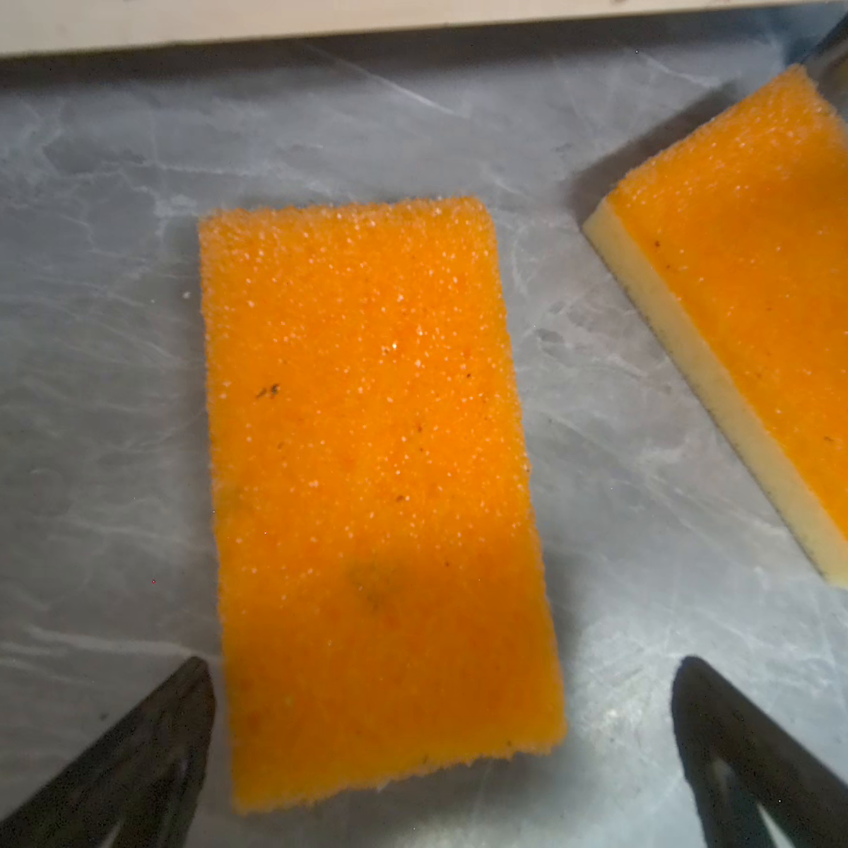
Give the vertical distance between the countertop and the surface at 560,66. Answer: ~0.0 cm
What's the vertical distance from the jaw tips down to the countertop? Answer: ~2.3 cm
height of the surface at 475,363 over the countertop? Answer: ~2.1 cm
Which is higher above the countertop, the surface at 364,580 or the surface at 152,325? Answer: the surface at 364,580
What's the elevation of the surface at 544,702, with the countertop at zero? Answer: ~2.0 cm
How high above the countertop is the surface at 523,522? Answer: ~2.1 cm
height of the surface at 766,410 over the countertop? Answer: ~1.7 cm
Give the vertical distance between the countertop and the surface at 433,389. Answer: ~2.1 cm
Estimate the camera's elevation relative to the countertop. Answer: ~12.4 cm
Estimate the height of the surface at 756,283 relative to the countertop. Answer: ~2.0 cm
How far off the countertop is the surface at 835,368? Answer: ~2.0 cm
